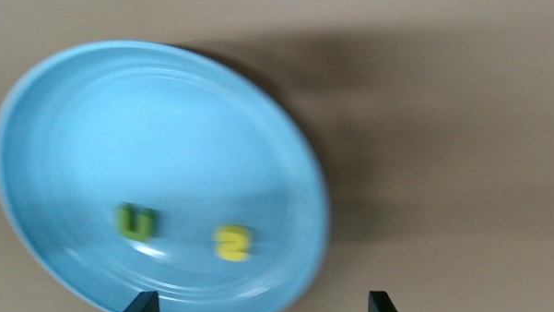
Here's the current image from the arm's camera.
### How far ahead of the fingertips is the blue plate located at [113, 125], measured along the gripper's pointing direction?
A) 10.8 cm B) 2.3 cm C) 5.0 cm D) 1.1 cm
C) 5.0 cm

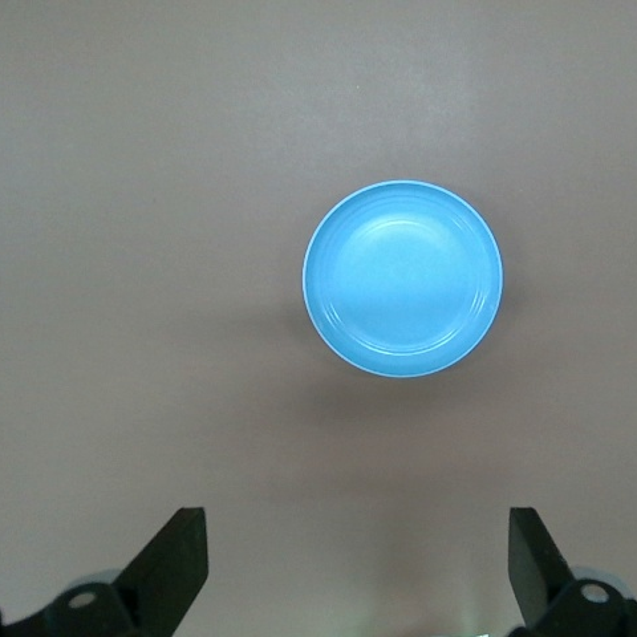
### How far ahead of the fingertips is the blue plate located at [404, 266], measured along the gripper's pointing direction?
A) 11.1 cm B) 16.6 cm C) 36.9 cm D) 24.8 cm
C) 36.9 cm

